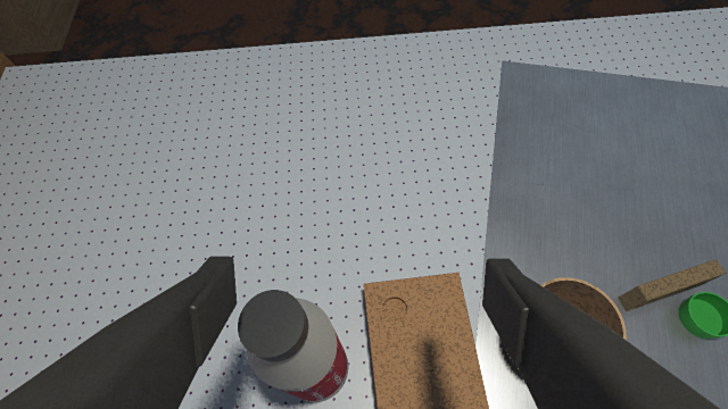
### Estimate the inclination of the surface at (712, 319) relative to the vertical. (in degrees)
90°

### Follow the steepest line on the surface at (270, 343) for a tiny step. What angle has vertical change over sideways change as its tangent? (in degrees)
0°

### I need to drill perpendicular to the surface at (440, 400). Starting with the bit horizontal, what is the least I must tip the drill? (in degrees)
90°

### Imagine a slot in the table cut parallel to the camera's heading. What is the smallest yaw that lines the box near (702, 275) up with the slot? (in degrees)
77°

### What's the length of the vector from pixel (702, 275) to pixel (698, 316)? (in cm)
3.8 centimeters

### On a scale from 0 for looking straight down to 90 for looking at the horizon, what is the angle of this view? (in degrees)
28°

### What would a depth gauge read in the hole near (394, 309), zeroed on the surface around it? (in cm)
0.5 centimeters

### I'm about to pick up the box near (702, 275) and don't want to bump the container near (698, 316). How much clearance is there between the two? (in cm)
0.5 centimeters

